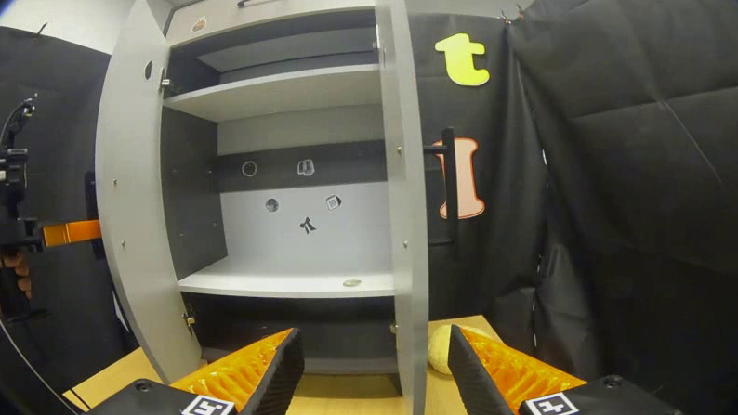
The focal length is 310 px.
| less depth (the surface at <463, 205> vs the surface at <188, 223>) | the surface at <188, 223> |
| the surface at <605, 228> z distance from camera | 0.652 m |
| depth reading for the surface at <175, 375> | 0.444 m |
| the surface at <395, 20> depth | 0.229 m |
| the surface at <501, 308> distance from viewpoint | 1.068 m |
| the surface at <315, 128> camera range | 0.780 m |
